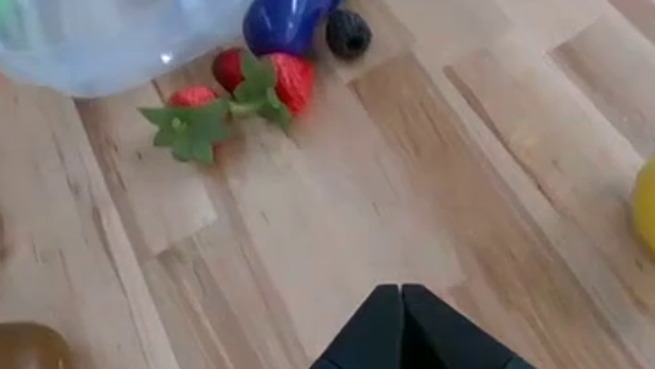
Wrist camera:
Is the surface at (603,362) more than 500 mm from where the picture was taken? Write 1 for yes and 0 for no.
0
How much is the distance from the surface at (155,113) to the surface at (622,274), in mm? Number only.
218
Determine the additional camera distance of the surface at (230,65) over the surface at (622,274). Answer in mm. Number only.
59
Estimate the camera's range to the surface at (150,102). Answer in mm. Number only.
319
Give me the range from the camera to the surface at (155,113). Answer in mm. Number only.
272
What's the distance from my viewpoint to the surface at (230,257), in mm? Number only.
267
